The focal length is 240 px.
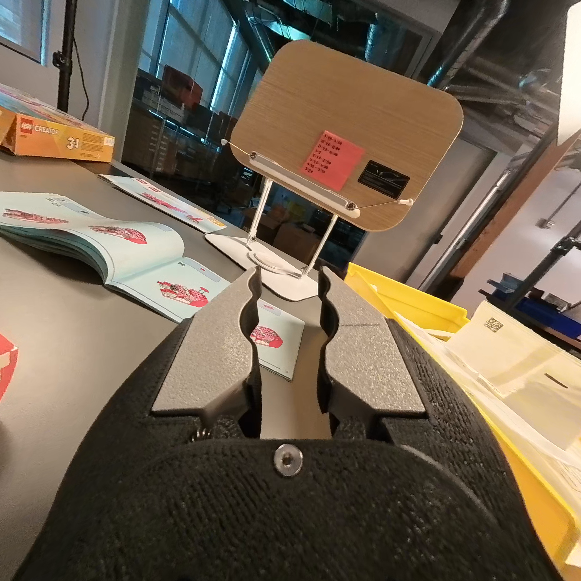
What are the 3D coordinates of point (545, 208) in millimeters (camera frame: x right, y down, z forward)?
(4008, -1288, 3837)

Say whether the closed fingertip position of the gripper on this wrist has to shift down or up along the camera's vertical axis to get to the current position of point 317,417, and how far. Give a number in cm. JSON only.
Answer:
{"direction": "down", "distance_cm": 12.1}

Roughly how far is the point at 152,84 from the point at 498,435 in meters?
4.39

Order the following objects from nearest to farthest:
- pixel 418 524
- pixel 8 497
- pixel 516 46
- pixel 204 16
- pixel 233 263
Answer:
pixel 418 524 → pixel 8 497 → pixel 233 263 → pixel 516 46 → pixel 204 16

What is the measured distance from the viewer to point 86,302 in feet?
0.66

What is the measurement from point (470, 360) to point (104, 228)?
0.40 metres

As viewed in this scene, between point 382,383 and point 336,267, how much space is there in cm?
412.9

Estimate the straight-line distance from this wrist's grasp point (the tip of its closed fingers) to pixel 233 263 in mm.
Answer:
277

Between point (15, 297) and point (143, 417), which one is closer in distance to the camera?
point (143, 417)

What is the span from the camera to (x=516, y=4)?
2.12 meters

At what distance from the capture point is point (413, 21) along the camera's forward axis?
205.5 cm

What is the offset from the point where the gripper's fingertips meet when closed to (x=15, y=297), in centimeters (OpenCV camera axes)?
(-19.7, 1.8, 2.2)

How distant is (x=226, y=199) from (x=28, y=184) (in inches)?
166.67

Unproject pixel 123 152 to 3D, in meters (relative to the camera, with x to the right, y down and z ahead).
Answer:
(-2.183, -1.814, 3.194)

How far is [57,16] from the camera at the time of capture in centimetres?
229.7

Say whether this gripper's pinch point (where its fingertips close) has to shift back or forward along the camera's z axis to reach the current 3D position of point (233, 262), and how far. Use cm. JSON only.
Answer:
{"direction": "forward", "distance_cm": 26.4}

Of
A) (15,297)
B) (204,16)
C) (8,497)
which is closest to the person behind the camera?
(8,497)

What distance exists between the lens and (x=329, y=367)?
74 mm

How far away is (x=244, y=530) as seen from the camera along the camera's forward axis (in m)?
0.04

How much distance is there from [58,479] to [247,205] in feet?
15.17

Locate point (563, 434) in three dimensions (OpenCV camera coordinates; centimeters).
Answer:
(19.4, 10.3, 17.4)

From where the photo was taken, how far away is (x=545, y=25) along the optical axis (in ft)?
7.10

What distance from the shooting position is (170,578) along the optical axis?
37 millimetres

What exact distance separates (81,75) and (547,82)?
4.46 m

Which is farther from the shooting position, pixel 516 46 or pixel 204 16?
pixel 204 16

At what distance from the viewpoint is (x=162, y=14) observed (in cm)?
306.3

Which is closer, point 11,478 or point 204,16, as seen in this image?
point 11,478
